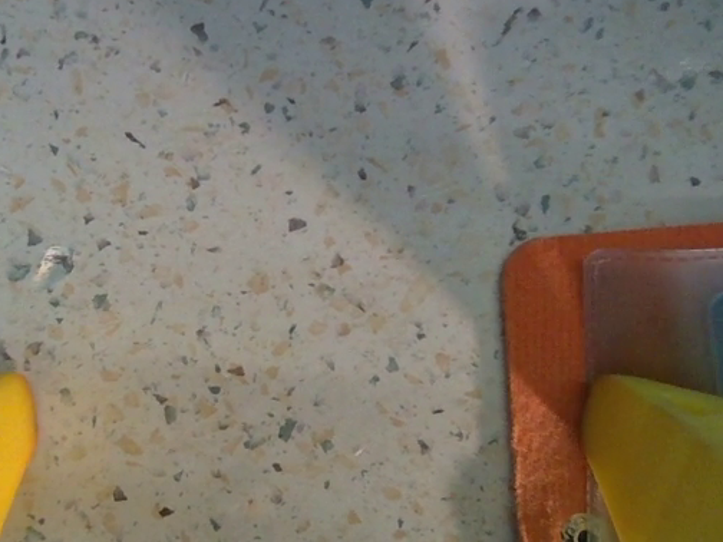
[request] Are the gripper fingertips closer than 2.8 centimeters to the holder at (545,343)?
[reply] No
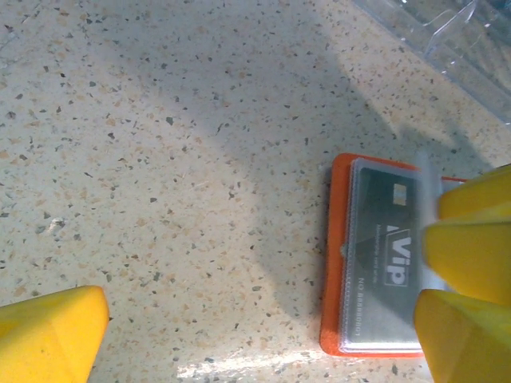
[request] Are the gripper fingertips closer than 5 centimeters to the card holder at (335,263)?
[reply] No
